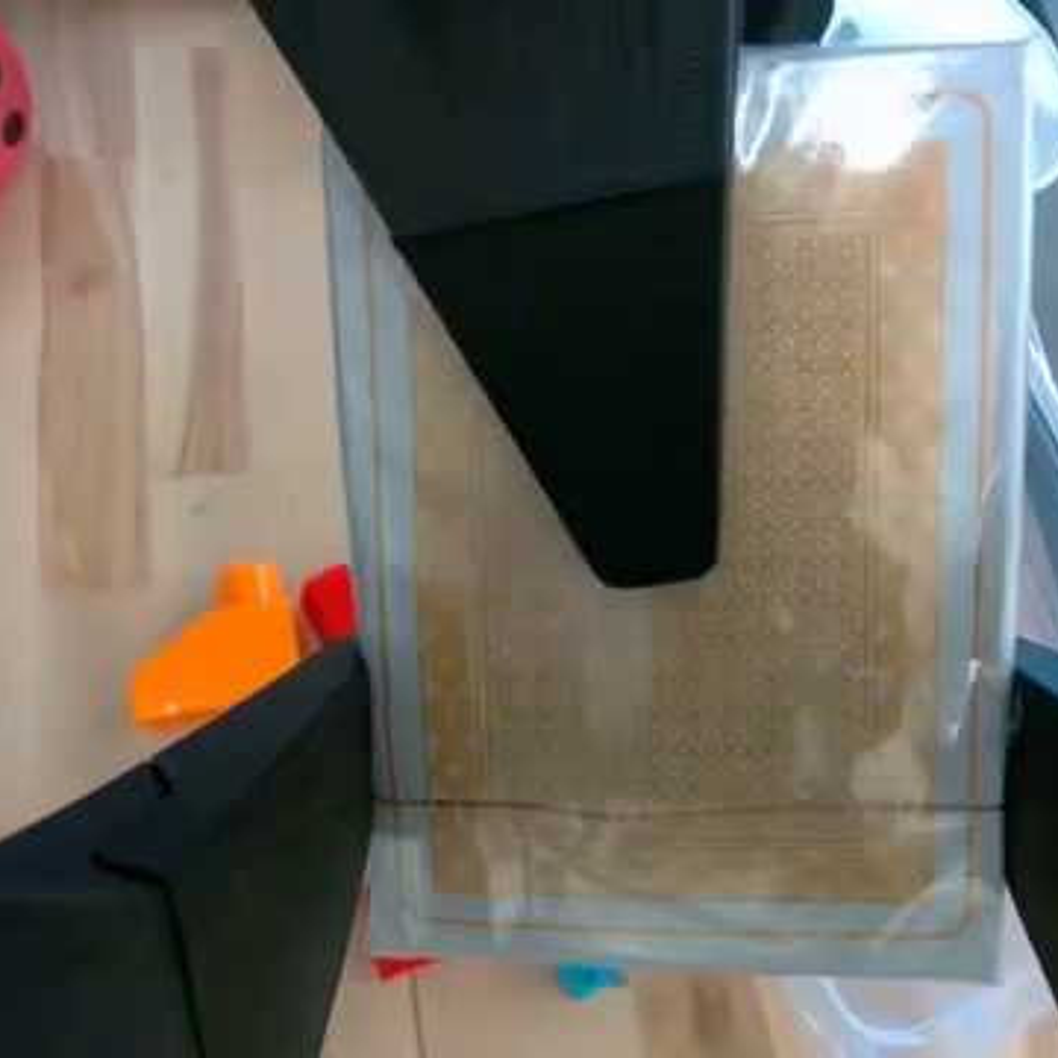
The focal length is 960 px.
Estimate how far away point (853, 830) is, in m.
0.09
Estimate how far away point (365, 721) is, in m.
0.09
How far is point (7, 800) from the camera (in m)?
0.36
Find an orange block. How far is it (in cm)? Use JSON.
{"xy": [236, 648], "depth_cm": 37.3}
